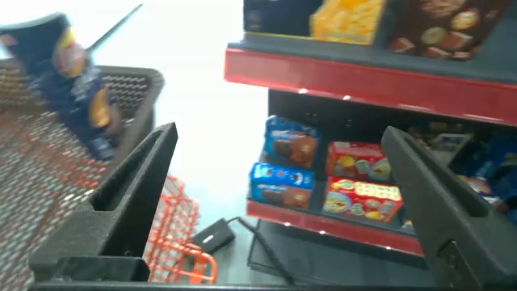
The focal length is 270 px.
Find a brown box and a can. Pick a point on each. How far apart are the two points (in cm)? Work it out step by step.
Brown box: pixel (446, 27), depth ~ 25.9 cm
Can: pixel (38, 40), depth ~ 23.8 cm
Gap across the image ~ 38.0 cm
Depth gap = 25.9 - 23.8 = 2.1 cm
Distance = sqrt(gap across the image**2 + depth gap**2) = sqrt(38.0**2 + 2.1**2) = 38.1 cm
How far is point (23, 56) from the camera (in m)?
0.239
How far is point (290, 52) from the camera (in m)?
0.302
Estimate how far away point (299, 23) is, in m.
0.304
